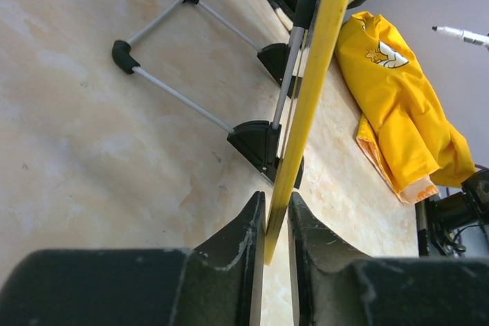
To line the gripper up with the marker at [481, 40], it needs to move 211 mm to the right.
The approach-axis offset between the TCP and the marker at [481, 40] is 208 mm.
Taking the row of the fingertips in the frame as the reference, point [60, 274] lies below it.
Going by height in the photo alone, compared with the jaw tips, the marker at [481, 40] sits higher.
